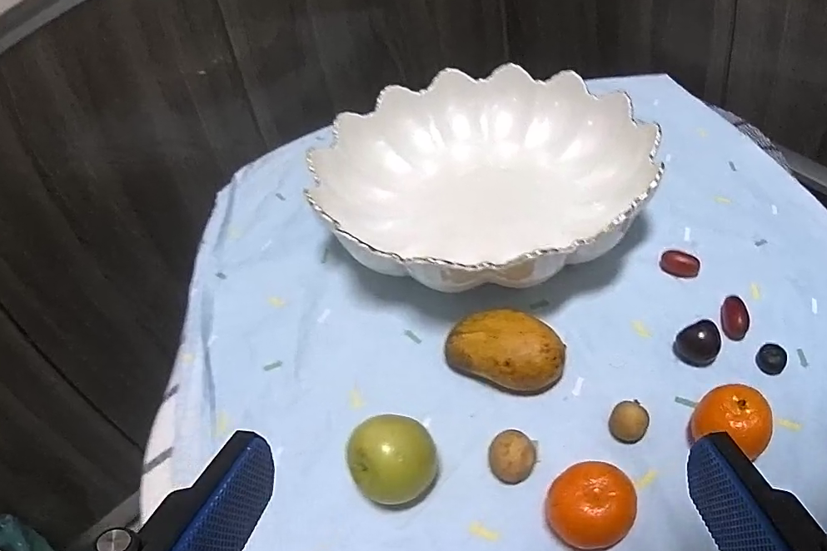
[request] which one's actually smaller, the small tan fruit seen at column 510, row 447 or the green fruit seen at column 391, row 451?
[reply] small tan fruit
[request] Take the white bowl seen at column 510, row 176 as the reference point: in the frame, is the small tan fruit seen at column 510, row 447 up or down from it?
[reply] down
[request] Compared with the green fruit seen at column 391, row 451, is the white bowl seen at column 510, row 176 farther from the camera or closer to it?
[reply] farther
[request] In this photo, would you say the white bowl seen at column 510, row 176 is down or up from the green fruit seen at column 391, row 451?
[reply] up
[request] Seen from the camera, does the white bowl seen at column 510, row 176 appear farther or closer than the small tan fruit seen at column 510, row 447?
[reply] farther
